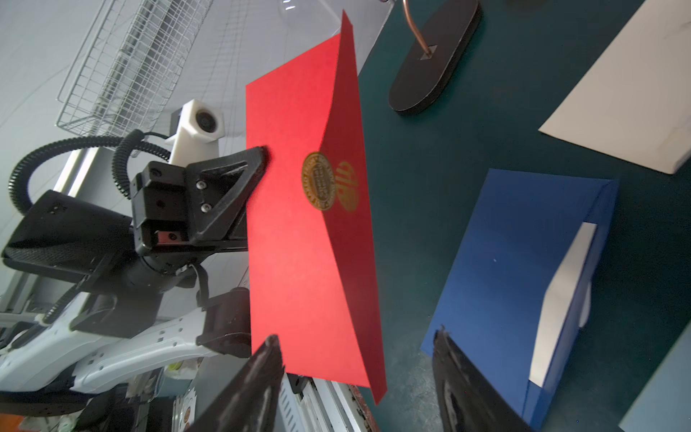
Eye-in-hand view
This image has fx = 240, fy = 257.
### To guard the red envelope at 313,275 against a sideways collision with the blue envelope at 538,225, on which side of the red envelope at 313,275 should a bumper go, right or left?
right

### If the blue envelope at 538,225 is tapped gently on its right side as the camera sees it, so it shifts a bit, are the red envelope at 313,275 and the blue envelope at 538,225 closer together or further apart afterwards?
closer together

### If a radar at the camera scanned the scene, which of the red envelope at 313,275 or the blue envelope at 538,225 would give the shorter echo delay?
the red envelope

